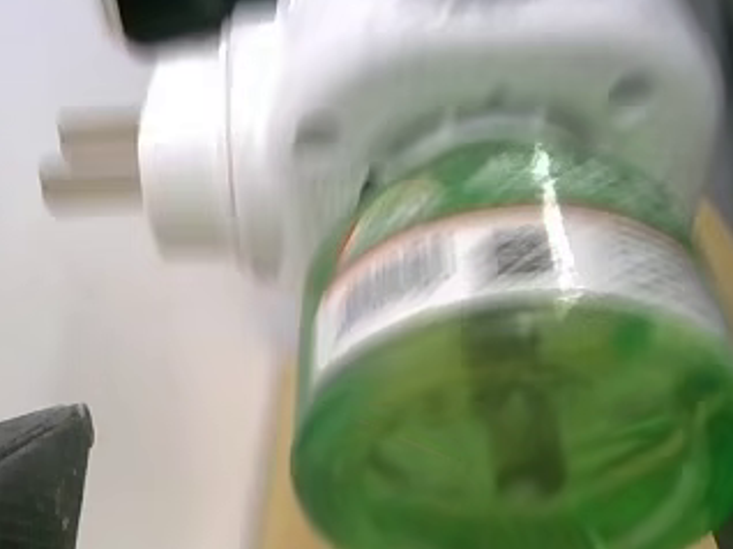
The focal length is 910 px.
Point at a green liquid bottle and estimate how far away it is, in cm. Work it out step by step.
Position in the image: (464, 296)
Edges: (294, 449), (711, 295)
Span in the image = sqrt((711 - 294)^2 + (449 - 295)^2) = 445 px
Physical span: about 4.1 cm
Distance = focal length * physical span / span in the image = 910 * 4.1 / 445 = 8.4 cm
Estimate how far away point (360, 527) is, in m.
0.092
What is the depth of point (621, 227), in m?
0.090
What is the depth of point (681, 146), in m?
0.108
